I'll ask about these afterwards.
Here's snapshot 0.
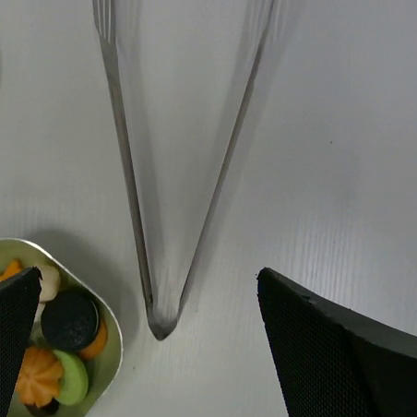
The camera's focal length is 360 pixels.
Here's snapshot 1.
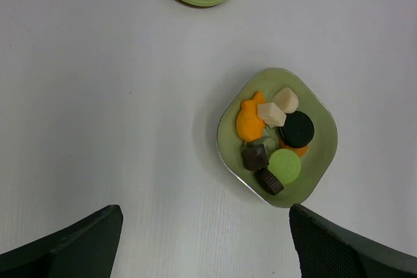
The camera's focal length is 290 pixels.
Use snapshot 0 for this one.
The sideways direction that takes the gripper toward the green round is left.
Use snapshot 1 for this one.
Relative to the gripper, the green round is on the right.
